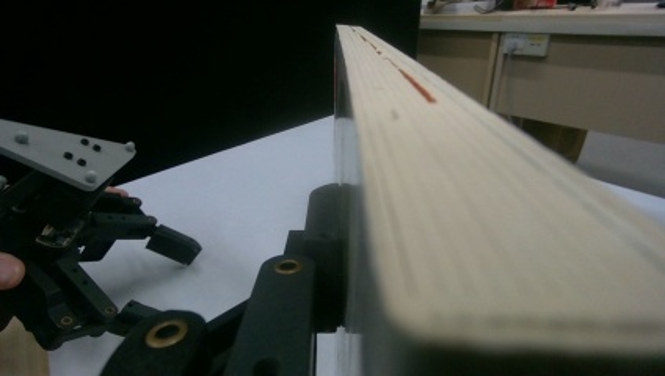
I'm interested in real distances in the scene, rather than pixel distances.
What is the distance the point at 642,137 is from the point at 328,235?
1611 millimetres

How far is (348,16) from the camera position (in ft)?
4.661

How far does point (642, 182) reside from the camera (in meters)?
1.557

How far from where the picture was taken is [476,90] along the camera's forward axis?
5.295 feet

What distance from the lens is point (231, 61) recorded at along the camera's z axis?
1.178 meters

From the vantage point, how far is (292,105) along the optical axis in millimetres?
1408

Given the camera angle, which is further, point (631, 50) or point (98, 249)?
point (631, 50)

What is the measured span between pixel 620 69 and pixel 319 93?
1.113m

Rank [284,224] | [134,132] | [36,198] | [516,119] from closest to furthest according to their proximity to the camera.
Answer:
[36,198]
[284,224]
[134,132]
[516,119]

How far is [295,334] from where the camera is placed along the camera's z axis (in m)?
0.058

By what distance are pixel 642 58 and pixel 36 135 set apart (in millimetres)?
1605

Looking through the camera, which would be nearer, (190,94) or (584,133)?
(190,94)

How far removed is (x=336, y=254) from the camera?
85mm

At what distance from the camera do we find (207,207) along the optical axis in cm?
38.2

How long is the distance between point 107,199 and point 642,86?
5.220 feet

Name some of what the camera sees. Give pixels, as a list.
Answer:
- book (485, 204)

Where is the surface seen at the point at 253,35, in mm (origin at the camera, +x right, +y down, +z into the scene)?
(-276, -547, 1202)

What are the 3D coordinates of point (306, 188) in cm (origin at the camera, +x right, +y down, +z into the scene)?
(-2.9, -0.1, 40.4)
